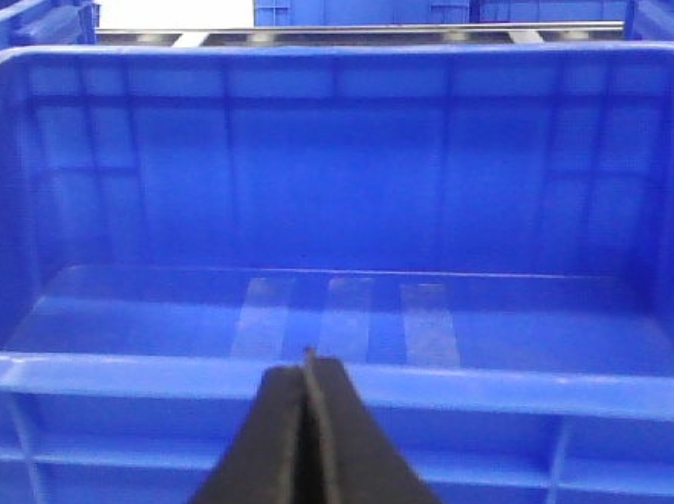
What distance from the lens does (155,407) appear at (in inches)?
7.56

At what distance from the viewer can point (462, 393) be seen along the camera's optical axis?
187mm

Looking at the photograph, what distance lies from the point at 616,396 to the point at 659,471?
0.102ft

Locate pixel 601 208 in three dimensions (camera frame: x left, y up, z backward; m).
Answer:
(-0.171, 0.029, -0.501)

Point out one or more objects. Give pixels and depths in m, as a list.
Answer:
- empty blue box (112, 378): 0.187 m

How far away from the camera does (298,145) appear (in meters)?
0.485

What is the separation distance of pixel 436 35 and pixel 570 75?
0.689 metres

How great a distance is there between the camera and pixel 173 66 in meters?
0.462

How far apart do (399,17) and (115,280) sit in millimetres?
1091

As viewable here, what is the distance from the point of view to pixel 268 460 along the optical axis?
85 mm

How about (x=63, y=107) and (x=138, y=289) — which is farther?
(x=138, y=289)

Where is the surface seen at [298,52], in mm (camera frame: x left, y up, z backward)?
(23, 122, -456)

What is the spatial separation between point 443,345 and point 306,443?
1.249 ft

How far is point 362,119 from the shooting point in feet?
1.557

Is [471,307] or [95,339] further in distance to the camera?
[471,307]

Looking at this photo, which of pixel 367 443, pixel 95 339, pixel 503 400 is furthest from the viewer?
pixel 95 339

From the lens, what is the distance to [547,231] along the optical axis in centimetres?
51.0

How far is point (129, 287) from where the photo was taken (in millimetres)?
515
